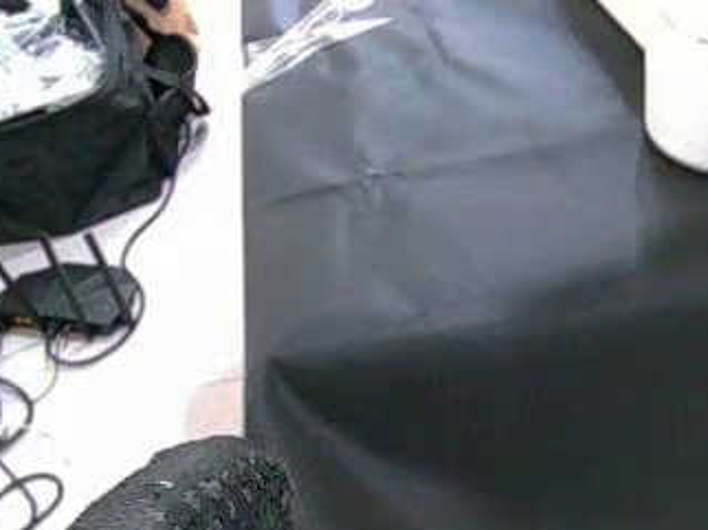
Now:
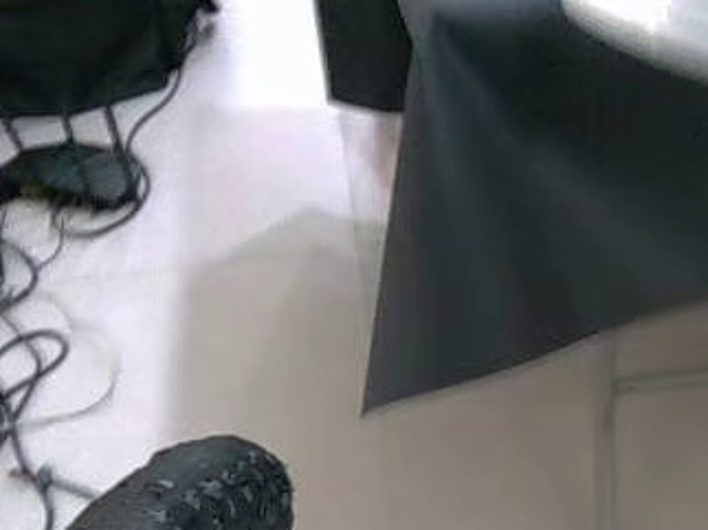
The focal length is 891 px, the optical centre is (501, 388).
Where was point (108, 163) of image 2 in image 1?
[102, 285]
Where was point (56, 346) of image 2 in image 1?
[52, 488]
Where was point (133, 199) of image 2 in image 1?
[126, 320]
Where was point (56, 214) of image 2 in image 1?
[50, 343]
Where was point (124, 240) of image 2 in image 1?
[118, 366]
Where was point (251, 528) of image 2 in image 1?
on the gripper
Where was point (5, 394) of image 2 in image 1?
out of view
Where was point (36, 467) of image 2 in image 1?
out of view
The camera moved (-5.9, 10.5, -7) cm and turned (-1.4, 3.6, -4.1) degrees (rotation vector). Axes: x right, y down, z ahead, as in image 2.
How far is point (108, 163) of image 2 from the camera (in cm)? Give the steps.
Match in image 1: (102, 285)
Lens distortion: small
Without the rotation = (102, 285) rotated by (1.4, -3.6, 4.1) degrees = (41, 228)
Parallax in x = 41 − 108 = -67 px
Pixels from centre = 41 − 501 = -460 px
Depth = (focal length × move right − pixels from centre × move ahead) / parallax = (891 × (-5.9) − (-460) × (-7)) / (-67) = (-5256.9 − 3220) / (-67) = -8476.9 / (-67) = 126.5 cm
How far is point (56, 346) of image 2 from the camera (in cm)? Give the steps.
Match in image 1: (52, 488)
Lens distortion: small
Without the rotation = (52, 488) rotated by (1.4, -3.6, 4.1) degrees = (-25, 434)
Parallax in y = 434 − 346 = 88 px
Pixels from centre = 434 − 388 = 46 px
Depth = (focal length × move down − pixels from centre × move ahead) / parallax = (891 × 10.5 − 46 × (-7)) / 88 = (9355.5 − (-322)) / 88 = 9677.5 / 88 = 110.0 cm
